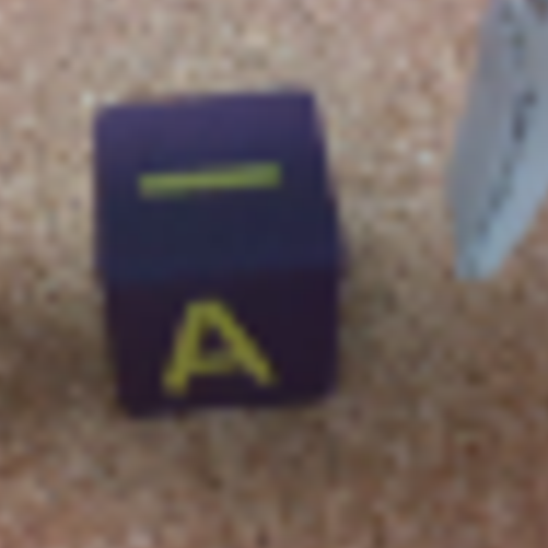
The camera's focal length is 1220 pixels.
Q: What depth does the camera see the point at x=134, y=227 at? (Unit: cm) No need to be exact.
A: 17cm
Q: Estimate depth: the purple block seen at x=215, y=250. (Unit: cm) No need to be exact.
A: 17cm
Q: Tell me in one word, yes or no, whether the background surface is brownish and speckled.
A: Yes
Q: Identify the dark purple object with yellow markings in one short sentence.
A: It is a block.
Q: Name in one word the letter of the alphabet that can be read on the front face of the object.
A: A
